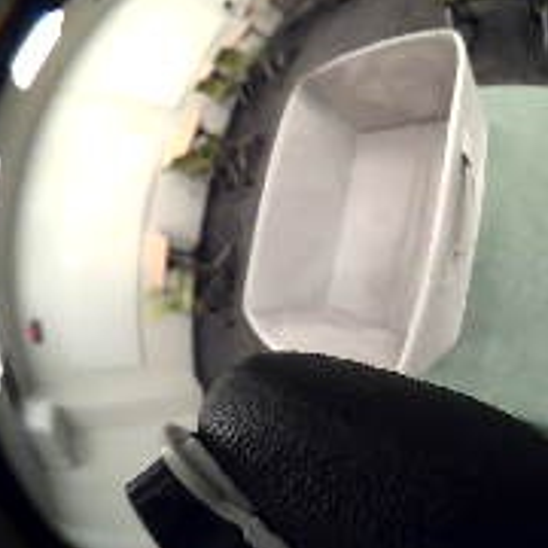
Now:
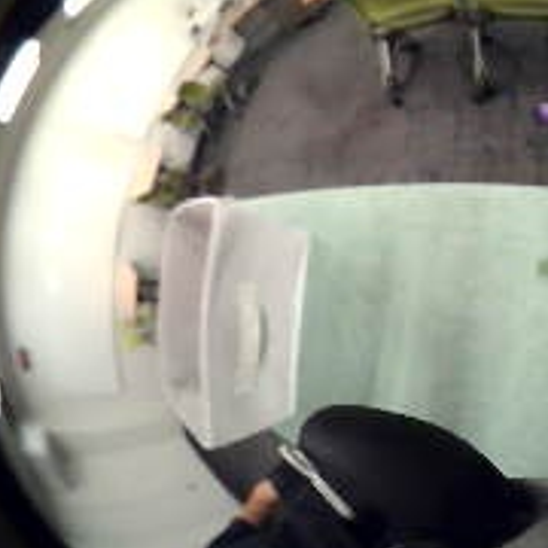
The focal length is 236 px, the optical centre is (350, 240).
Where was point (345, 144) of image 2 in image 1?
hidden
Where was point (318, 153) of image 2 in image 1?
hidden
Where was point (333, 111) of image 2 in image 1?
hidden
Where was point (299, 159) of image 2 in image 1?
hidden
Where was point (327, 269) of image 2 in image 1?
[513, 164]
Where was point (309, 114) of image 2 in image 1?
hidden
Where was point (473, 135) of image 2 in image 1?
hidden
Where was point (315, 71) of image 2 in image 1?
[366, 39]
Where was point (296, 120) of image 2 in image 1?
hidden
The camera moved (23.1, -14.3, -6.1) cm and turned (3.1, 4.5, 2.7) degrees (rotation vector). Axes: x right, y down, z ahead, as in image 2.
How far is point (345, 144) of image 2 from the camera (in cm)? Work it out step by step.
In image 1: hidden, so can't triangulate
Estimated depth ≈ 140.3 cm
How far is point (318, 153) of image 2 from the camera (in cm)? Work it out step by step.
In image 1: hidden, so can't triangulate
Estimated depth ≈ 150.7 cm
